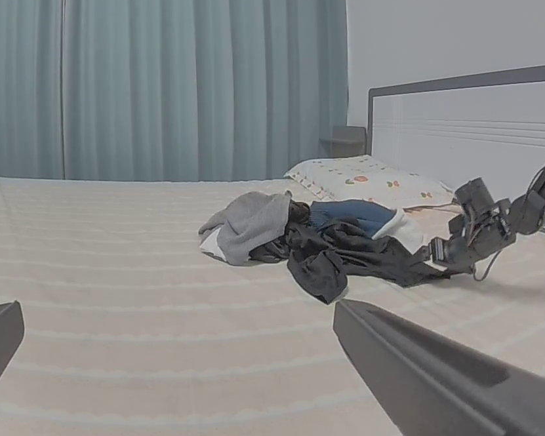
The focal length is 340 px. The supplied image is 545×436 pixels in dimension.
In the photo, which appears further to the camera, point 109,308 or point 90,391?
point 109,308

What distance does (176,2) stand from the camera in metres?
1.586

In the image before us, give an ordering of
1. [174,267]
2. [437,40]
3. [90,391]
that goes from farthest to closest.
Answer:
1. [437,40]
2. [174,267]
3. [90,391]

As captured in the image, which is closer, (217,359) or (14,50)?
(217,359)

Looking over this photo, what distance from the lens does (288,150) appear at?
79.99 inches

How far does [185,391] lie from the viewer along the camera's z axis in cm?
38.4

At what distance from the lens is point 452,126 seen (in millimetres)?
1192

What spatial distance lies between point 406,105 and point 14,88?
2.079 meters

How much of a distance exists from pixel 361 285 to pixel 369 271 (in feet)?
0.164

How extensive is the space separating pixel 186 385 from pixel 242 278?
0.994ft

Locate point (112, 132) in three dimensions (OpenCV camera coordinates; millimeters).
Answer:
(-883, -462, 1706)

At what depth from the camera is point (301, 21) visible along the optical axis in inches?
71.59

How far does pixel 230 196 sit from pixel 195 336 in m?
0.891

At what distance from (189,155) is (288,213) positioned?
3.928 feet

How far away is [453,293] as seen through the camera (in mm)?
640

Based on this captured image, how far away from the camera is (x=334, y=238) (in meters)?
0.810

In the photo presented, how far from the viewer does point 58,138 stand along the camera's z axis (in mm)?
1629

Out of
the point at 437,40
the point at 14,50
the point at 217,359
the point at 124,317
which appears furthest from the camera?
the point at 14,50

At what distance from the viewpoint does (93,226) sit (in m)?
0.867

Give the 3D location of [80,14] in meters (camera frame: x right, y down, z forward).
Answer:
(-1.038, -1.130, 1.456)

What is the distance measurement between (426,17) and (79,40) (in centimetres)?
176.1

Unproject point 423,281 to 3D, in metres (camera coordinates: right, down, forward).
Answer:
(0.303, 0.132, 0.691)

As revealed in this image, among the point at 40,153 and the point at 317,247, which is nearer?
the point at 317,247
